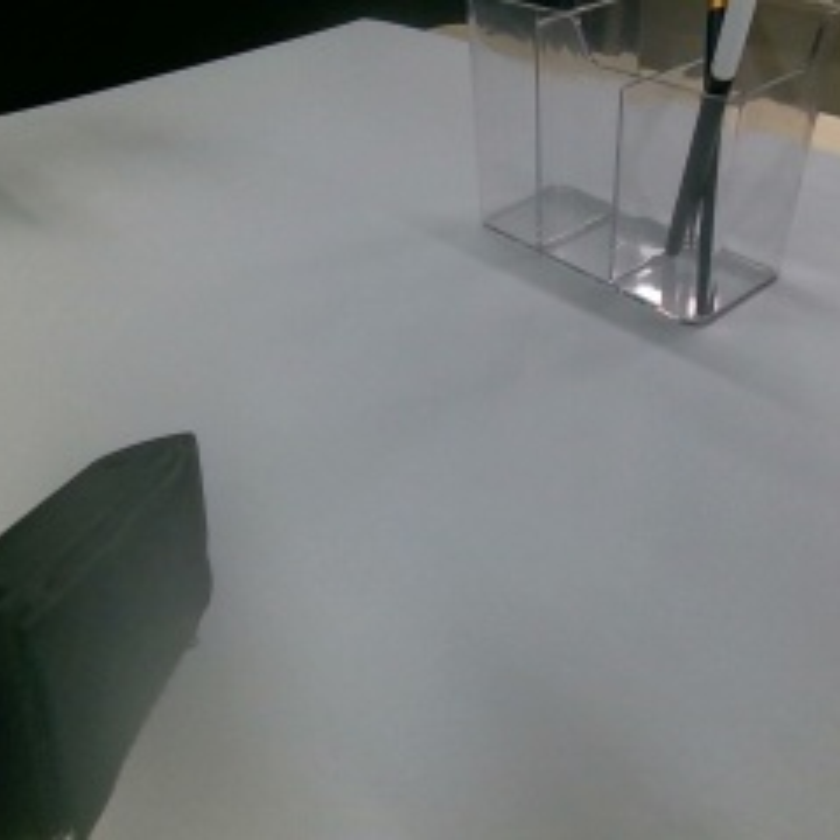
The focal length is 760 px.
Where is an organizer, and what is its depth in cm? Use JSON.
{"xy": [589, 99], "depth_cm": 27.0}
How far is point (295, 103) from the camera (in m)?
0.508
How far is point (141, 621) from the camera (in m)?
0.076
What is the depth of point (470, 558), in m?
0.211
